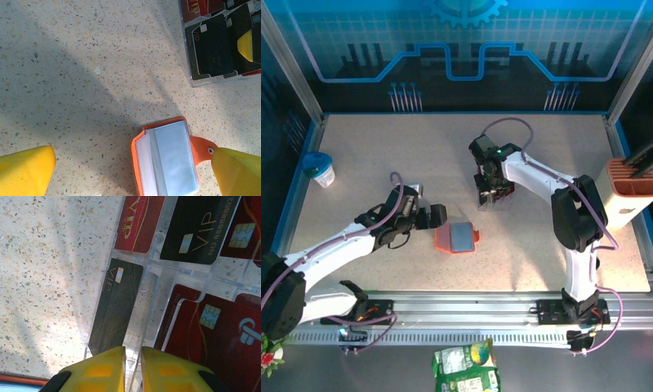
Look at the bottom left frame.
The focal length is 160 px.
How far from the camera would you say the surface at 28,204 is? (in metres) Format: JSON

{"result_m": 0.131}

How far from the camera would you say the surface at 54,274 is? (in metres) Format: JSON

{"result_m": 0.143}

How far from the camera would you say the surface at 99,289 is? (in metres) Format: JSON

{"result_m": 0.146}

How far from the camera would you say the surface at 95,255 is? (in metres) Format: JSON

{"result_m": 0.140}

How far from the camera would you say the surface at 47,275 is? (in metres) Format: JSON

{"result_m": 0.143}

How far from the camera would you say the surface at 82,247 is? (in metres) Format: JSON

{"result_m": 0.139}

